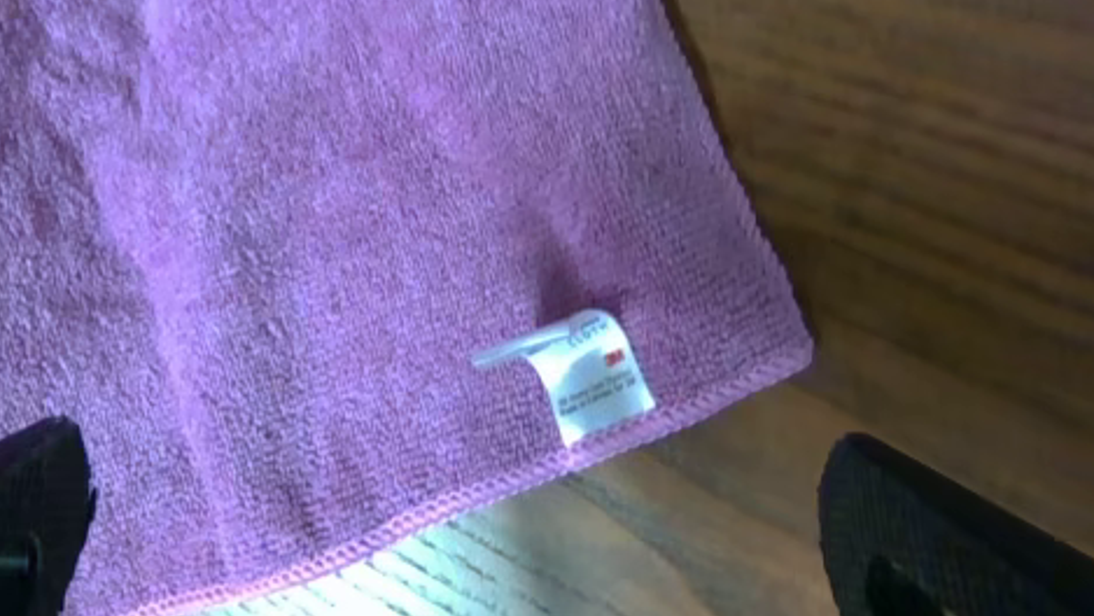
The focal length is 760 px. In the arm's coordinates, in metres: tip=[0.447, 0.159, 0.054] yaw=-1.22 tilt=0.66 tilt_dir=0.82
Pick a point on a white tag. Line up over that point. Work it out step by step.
White tag: pixel (579, 353)
Spot straight below the gripper: (550, 428)
Gap right in the picture: about 0.005 m
Gap up in the picture: about 0.015 m
Picture right, in the arm's axes = (cos(yaw), sin(yaw)) = (cos(-1.22), sin(-1.22)) = (0.344, -0.939)
Picture up, in the arm's axes = (-sin(yaw), cos(yaw)) = (0.939, 0.344)
Move = gap right * picture right + gap up * picture up = 0.005 * (0.344, -0.939) + 0.015 * (0.939, 0.344) = (0.016, 0.000) m
Goal = tip + move = (0.447, 0.159) + (0.016, 0.000) = (0.463, 0.159) m
Length of the move = sqrt(0.016^2 + 0.000^2) = 0.016 m
Lined up before the move (within 0.02 m)? 0.016 < 0.02, so yes
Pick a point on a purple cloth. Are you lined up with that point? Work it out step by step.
Purple cloth: pixel (274, 136)
Spot straight below the gripper: (550, 428)
Gap right in the picture: about -0.067 m
Gap up in the picture: about 0.065 m
Picture right, in the arm's axes = (cos(yaw), sin(yaw)) = (cos(-1.22), sin(-1.22)) = (0.344, -0.939)
Picture up, in the arm's axes = (-sin(yaw), cos(yaw)) = (0.939, 0.344)
Move = gap right * picture right + gap up * picture up = -0.067 * (0.344, -0.939) + 0.065 * (0.939, 0.344) = (0.038, 0.085) m
Goal = tip + move = (0.447, 0.159) + (0.038, 0.085) = (0.485, 0.244) m
Length of the move = sqrt(0.038^2 + 0.085^2) = 0.093 m
Lined up (within 0.02 m)? 0.093 >= 0.02, so no
